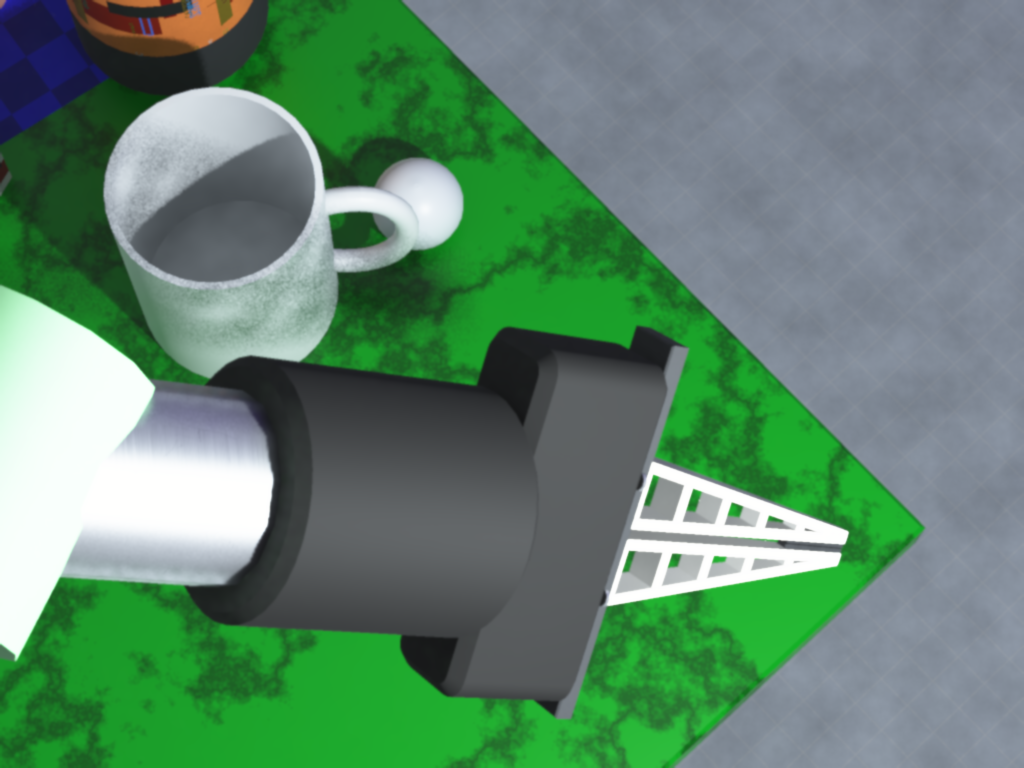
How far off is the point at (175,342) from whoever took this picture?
About 100.3 centimeters

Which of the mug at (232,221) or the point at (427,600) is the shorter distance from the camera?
The point at (427,600)

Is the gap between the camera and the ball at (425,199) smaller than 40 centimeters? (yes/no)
No

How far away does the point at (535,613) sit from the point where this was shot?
About 63.3 centimeters

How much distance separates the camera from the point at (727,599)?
About 100.5 centimeters

